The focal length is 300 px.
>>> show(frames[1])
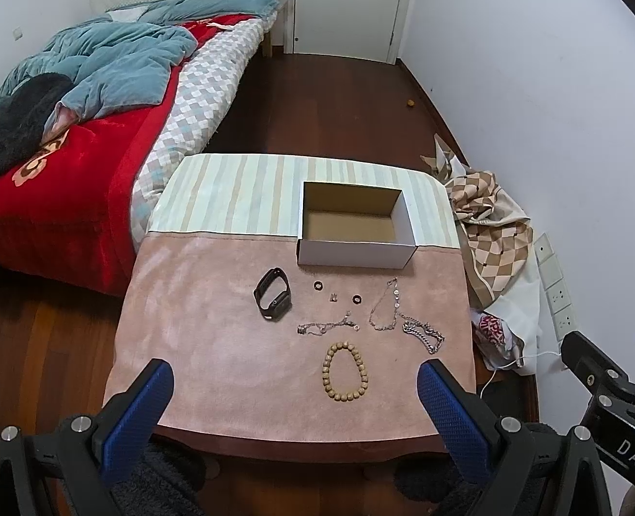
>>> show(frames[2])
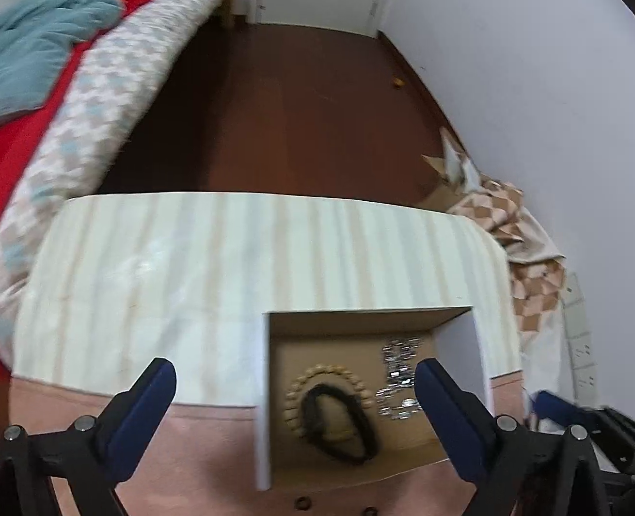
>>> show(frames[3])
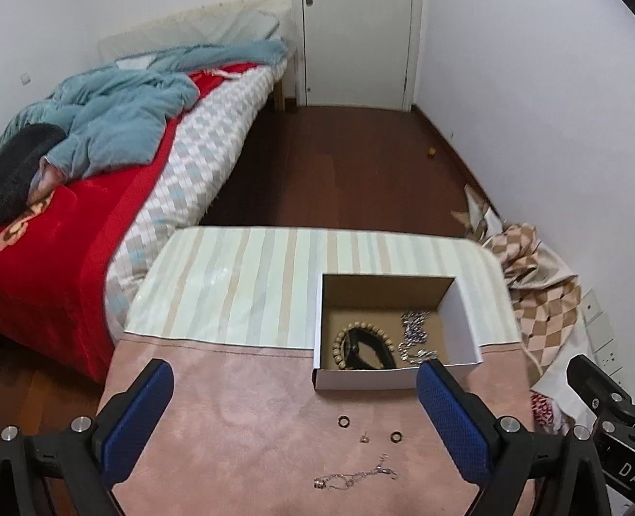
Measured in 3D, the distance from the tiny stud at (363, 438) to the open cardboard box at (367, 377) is seven centimetres.
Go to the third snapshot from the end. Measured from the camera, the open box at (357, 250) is forty-four centimetres away.
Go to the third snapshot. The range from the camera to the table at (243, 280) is forty-two centimetres.
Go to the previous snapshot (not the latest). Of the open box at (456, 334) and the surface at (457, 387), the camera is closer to the surface at (457, 387).
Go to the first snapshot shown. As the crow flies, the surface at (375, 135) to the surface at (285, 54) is one hundred twenty-nine centimetres.
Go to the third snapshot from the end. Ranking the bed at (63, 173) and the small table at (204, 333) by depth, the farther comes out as the bed.
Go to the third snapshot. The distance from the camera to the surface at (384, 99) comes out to two hundred eleven centimetres.
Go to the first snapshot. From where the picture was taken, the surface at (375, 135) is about one hundred forty-four centimetres away.
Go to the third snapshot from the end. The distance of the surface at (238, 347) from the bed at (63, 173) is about fifty-six centimetres.
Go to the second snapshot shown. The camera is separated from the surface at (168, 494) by seventeen centimetres.
